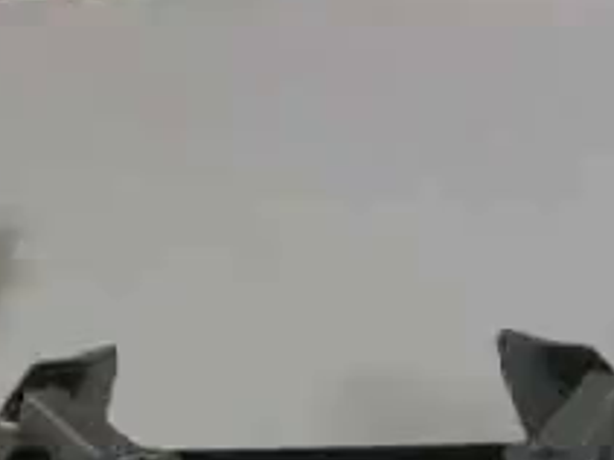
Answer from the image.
From the viewpoint of this photo, point (21, 283) is 37.3 centimetres away.
The estimated depth of point (141, 246) from the camera is 38.6 centimetres.
Point (216, 68) lies at roughly 52.5 centimetres from the camera.
The 3D distance between point (141, 246) and point (216, 68) comes to 16.9 centimetres.
